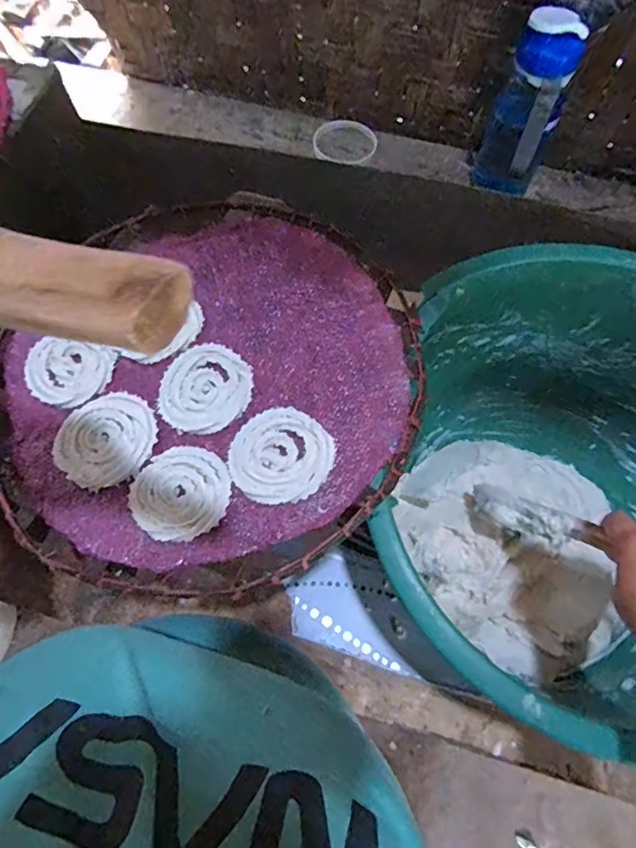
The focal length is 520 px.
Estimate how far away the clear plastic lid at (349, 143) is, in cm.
71.2
